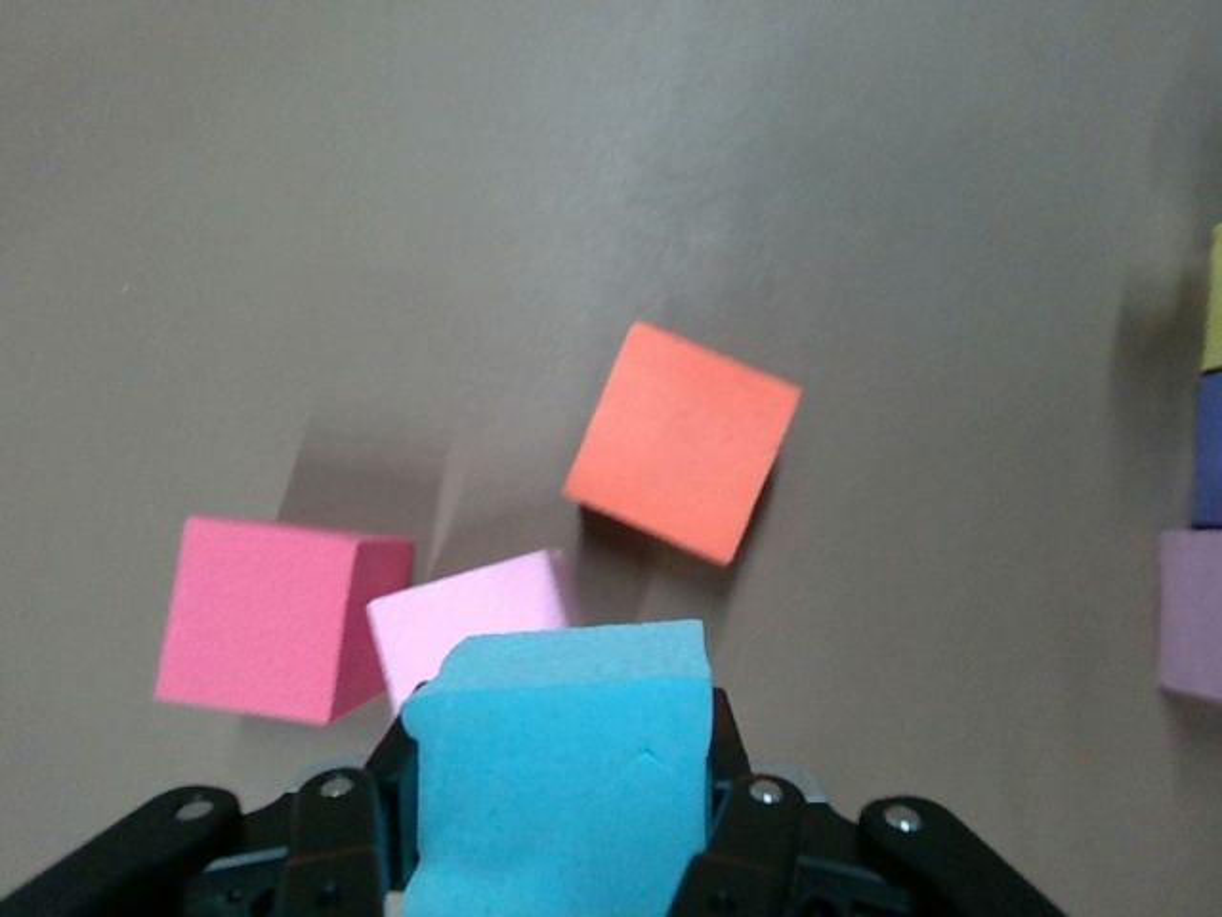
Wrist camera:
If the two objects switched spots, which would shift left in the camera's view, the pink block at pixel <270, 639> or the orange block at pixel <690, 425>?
the orange block
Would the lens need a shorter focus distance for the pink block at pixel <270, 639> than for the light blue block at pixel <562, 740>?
no
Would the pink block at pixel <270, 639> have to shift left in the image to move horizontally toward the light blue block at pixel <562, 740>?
no
